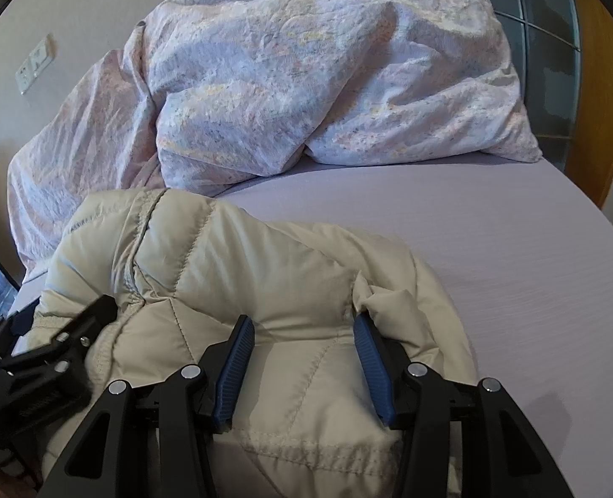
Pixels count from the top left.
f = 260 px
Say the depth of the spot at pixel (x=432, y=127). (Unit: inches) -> 10.7 inches
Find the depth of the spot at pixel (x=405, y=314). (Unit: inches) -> 3.9 inches
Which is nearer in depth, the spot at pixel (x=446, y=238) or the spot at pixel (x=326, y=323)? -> the spot at pixel (x=326, y=323)
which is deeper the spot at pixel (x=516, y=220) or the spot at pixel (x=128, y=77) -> the spot at pixel (x=128, y=77)
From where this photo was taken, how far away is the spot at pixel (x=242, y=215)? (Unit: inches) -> 5.3 inches
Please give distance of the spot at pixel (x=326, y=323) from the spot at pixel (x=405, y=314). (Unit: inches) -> 1.5 inches
